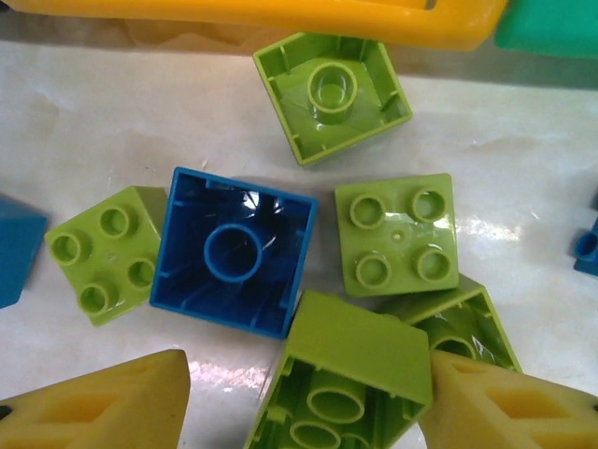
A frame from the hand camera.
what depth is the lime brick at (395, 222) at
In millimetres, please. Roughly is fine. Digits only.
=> 100
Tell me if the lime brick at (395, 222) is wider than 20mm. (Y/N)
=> Y
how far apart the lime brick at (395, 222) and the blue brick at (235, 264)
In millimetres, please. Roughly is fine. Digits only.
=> 44
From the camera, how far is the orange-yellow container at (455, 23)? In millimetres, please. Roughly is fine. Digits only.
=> 81
